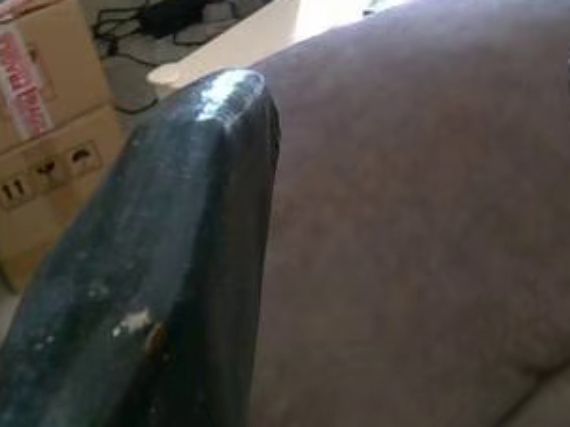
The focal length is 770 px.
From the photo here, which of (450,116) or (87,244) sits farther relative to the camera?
(450,116)

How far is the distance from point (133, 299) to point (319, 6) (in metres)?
1.034

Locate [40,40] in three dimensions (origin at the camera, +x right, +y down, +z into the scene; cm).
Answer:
(-33.4, -23.8, 105.3)

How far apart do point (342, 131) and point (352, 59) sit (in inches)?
2.85

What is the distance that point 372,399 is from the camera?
0.395 meters

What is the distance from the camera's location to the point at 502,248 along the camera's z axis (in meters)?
0.422

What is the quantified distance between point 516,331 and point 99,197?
38.6 centimetres

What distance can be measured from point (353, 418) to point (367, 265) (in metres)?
0.076

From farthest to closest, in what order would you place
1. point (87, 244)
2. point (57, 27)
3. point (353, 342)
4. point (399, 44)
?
1. point (57, 27)
2. point (399, 44)
3. point (353, 342)
4. point (87, 244)

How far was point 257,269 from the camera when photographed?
0.286 feet

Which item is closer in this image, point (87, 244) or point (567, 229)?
point (87, 244)

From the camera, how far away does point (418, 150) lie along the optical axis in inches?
17.15

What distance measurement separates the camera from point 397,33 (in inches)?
20.10

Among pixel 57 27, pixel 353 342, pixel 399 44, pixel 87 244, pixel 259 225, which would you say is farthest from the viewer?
pixel 57 27

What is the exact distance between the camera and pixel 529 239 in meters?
0.427

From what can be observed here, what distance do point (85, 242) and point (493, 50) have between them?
0.459 meters

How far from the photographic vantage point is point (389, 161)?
1.412 ft

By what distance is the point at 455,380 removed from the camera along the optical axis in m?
0.409

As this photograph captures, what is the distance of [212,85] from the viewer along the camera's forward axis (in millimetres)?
86

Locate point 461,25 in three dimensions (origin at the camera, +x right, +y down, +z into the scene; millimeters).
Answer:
(121, -129, 506)

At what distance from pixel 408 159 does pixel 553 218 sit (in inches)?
3.62

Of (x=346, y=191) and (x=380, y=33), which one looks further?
(x=380, y=33)

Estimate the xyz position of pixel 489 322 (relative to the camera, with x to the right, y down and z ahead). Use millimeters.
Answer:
(111, 58, 414)
